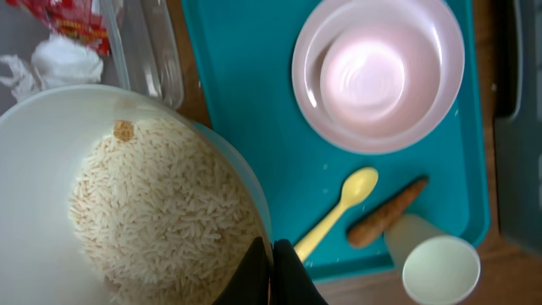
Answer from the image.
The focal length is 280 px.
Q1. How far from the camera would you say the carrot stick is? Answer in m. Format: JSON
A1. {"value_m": 0.332}

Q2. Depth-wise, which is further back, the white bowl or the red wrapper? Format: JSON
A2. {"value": "red wrapper"}

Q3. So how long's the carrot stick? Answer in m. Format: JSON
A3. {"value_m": 0.117}

